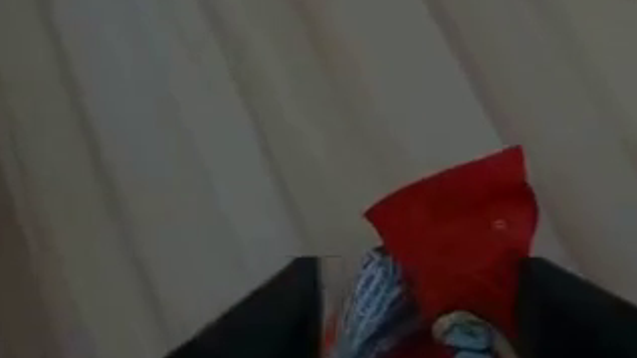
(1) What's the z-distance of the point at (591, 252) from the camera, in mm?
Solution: 152 millimeters
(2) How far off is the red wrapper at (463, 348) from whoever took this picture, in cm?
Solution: 10.6 centimeters
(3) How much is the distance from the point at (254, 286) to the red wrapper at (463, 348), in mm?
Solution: 62 millimeters
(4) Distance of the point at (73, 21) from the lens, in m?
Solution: 0.181 meters
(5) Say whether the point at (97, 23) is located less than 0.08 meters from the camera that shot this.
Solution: no
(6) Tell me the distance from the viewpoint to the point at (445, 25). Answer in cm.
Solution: 17.4 centimeters
